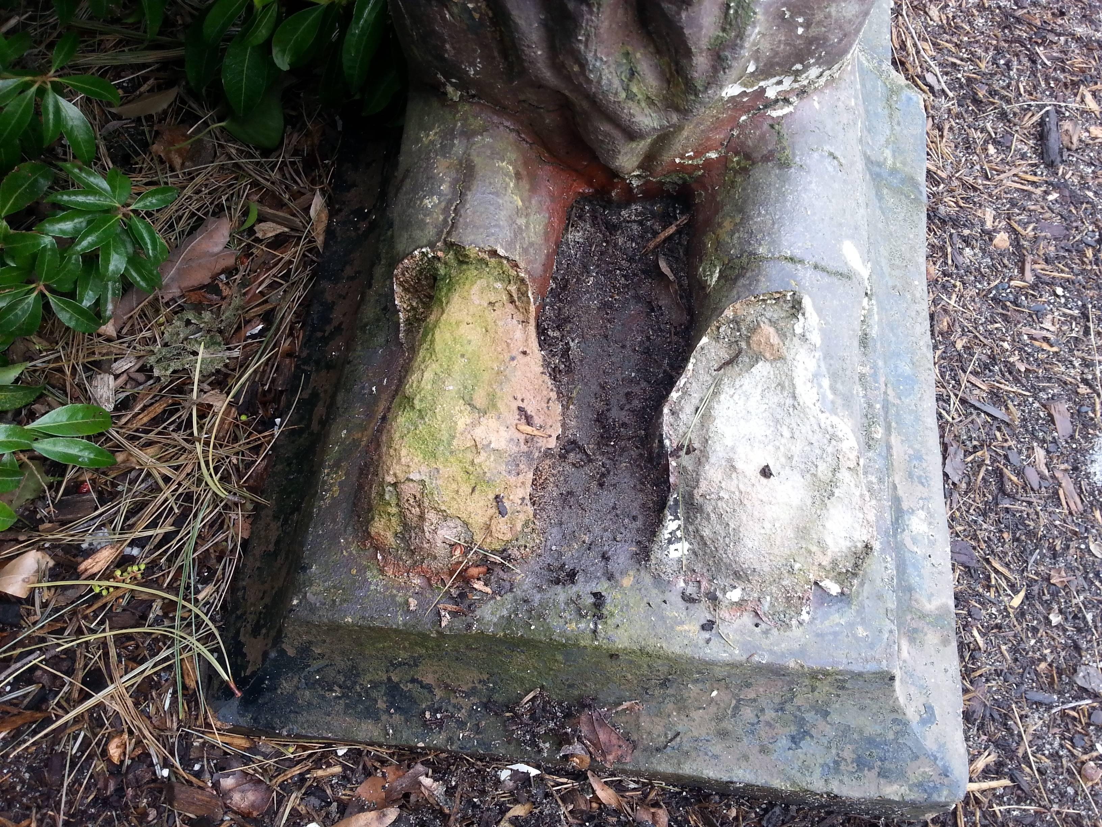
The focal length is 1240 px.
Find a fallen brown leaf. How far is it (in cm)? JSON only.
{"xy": [197, 258], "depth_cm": 103.9}
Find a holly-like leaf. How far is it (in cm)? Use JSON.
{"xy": [74, 452], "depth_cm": 87.1}
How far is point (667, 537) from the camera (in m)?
0.765
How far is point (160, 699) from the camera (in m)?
0.906
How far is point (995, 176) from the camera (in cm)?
123.8
